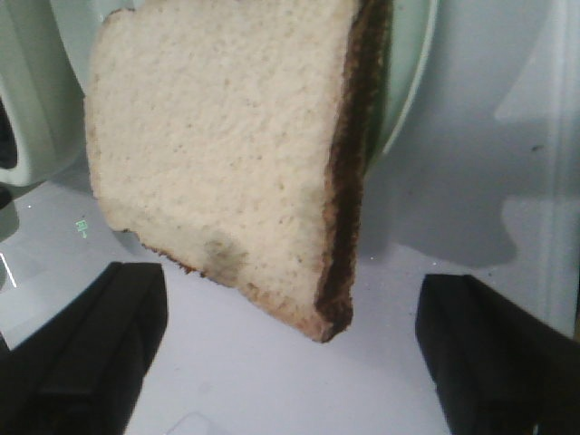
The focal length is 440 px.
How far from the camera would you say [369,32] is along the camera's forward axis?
11.7cm

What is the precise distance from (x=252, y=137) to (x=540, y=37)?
8.2cm

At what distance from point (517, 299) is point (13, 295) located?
63.1cm

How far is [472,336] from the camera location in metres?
0.084

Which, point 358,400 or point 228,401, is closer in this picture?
point 358,400

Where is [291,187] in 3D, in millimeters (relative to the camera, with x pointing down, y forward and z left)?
(-3, 131, 0)

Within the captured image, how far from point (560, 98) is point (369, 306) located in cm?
10.6

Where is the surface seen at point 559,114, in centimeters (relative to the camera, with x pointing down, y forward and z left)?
(-2.1, 11.5, -6.9)

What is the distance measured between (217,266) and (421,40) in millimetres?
98

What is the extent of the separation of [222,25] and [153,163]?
0.061m

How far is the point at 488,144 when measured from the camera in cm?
12.9

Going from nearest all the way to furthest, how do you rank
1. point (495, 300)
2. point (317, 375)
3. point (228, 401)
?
point (495, 300) → point (317, 375) → point (228, 401)

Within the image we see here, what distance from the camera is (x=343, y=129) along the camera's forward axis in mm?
120

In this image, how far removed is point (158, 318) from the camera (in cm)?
10.1

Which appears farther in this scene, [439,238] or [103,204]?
[103,204]

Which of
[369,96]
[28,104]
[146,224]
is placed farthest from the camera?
[28,104]

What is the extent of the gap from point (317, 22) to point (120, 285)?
8.2 centimetres

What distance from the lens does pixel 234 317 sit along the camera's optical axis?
255 mm

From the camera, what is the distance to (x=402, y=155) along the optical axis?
0.148 meters

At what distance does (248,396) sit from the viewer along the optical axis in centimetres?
28.0

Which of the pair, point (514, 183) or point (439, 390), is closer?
point (439, 390)

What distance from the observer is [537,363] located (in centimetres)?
7.3

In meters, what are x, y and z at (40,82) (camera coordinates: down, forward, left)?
(-0.053, 0.206, 0.115)
